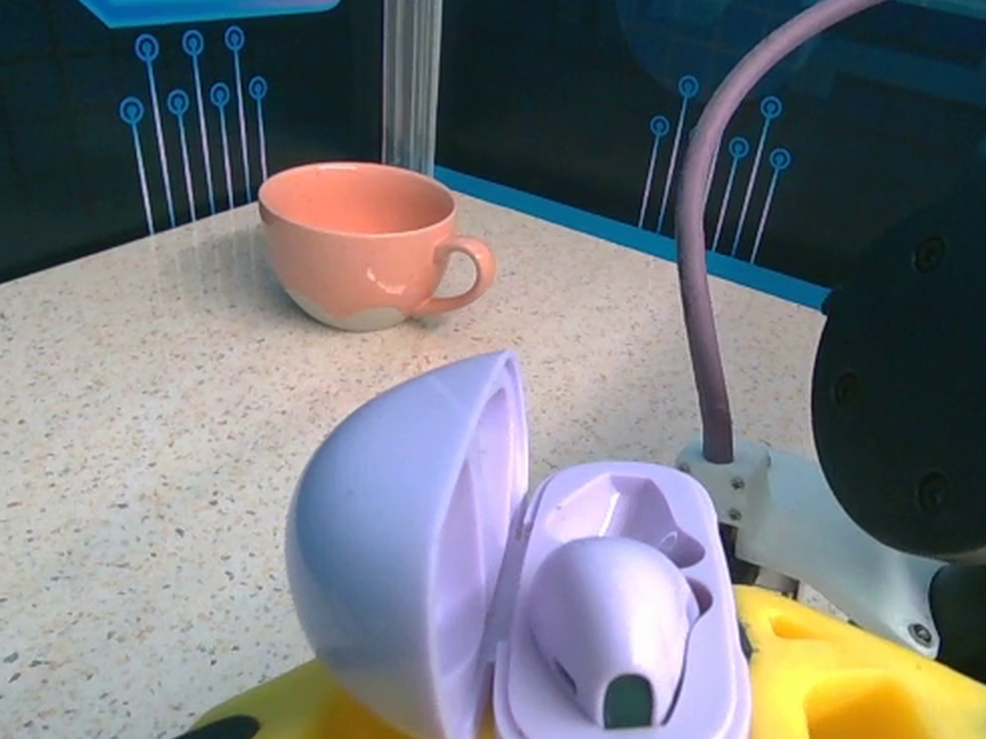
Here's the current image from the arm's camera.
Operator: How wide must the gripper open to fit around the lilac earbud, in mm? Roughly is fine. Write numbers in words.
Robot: Fourteen millimetres
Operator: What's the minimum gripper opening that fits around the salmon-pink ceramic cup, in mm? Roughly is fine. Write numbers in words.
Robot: One hundred seven millimetres
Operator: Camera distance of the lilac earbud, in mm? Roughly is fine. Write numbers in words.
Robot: Sixty millimetres
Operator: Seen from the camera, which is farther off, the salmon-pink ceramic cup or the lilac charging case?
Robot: The salmon-pink ceramic cup
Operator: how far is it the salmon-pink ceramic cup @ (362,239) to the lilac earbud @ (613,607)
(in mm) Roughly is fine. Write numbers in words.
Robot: Four hundred three millimetres
